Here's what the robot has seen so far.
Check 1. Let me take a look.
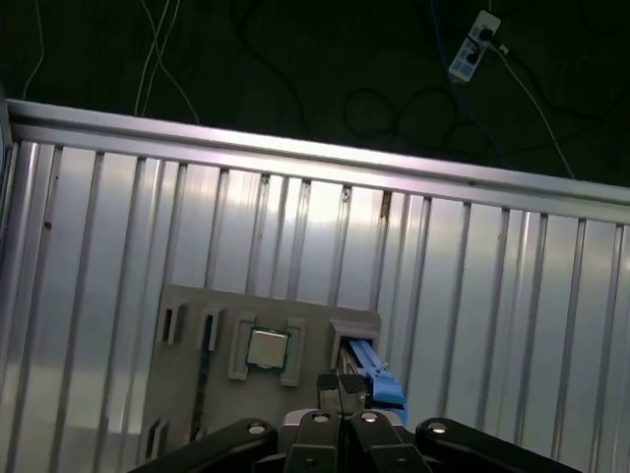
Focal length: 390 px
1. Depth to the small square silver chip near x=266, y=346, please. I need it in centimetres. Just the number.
35.3
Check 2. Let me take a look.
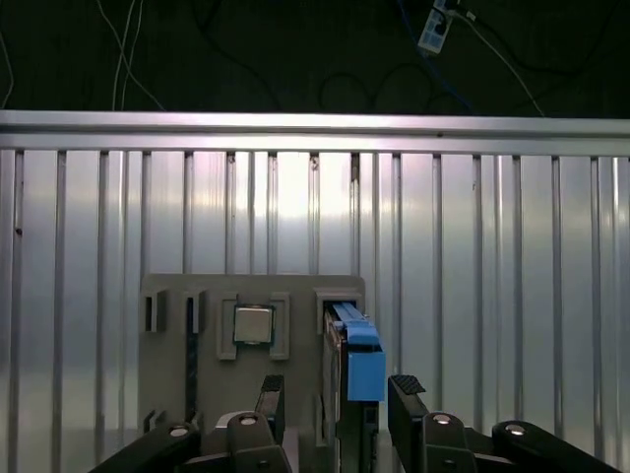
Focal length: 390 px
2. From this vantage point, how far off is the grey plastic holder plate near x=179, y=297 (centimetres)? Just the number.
35.7
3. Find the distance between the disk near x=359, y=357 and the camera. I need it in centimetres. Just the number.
21.3
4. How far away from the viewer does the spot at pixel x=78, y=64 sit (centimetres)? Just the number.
120.8
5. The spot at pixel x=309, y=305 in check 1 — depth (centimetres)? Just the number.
36.8
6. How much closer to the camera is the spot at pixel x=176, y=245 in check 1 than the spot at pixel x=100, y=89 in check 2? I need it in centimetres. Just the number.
83.2
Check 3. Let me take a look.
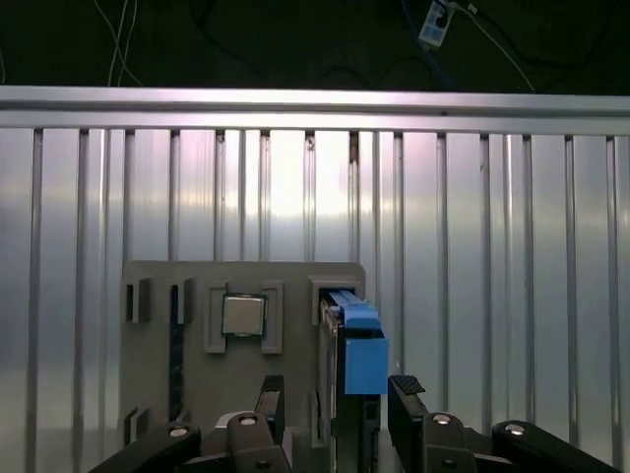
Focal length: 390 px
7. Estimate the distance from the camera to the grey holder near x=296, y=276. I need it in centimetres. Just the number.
33.6
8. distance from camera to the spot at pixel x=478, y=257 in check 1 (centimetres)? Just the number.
38.6
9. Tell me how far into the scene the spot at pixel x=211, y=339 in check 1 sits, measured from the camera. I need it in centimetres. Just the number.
34.1
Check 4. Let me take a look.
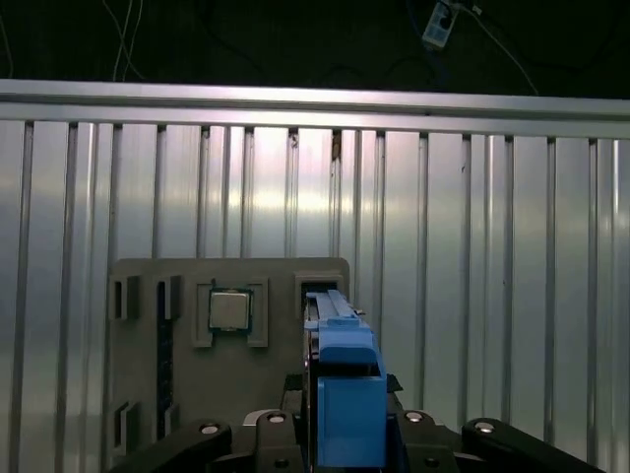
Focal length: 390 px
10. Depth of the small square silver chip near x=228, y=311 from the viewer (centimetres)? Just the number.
32.9
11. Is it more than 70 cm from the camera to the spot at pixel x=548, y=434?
No
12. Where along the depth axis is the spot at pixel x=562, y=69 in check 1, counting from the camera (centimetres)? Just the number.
126.5
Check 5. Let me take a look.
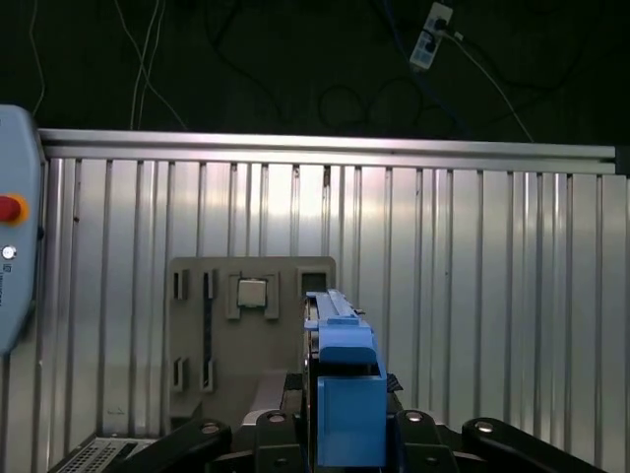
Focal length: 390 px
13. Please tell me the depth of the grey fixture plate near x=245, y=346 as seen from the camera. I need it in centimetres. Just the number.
48.6
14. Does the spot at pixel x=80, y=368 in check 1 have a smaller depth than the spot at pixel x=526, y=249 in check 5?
Yes
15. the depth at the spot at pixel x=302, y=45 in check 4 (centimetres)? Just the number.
119.9
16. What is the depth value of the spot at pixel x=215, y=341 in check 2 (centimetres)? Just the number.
35.7
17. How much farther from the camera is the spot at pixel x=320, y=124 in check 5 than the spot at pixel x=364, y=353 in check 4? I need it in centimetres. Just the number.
121.8
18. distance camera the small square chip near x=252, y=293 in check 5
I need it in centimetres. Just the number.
47.7
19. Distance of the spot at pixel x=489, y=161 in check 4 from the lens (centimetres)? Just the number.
36.2
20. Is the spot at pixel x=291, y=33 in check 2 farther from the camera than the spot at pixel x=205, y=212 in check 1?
Yes
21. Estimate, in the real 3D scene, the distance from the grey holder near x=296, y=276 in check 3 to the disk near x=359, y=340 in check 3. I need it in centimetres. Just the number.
15.6
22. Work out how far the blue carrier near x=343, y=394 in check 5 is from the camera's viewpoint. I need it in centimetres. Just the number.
11.5
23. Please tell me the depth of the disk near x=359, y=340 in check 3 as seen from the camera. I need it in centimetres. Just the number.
18.6
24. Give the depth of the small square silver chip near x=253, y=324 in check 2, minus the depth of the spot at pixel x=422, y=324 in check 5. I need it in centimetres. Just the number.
-15.2
